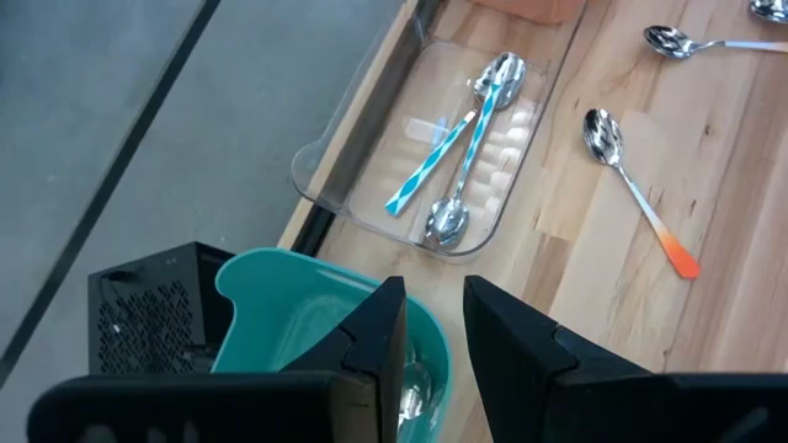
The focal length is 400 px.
> in gripper frame, up/down to the orange-handled spoon @ (603,139)?
up 0.2 inches
> Sideways adjustment for the teal bin @ (293,294)?
left 4.2 inches
> State whether the teal-and-white spoon handle @ (398,202) appears left or right of the gripper.
left
> I need to center on the orange-handled spoon @ (603,139). Shift left or right?
right
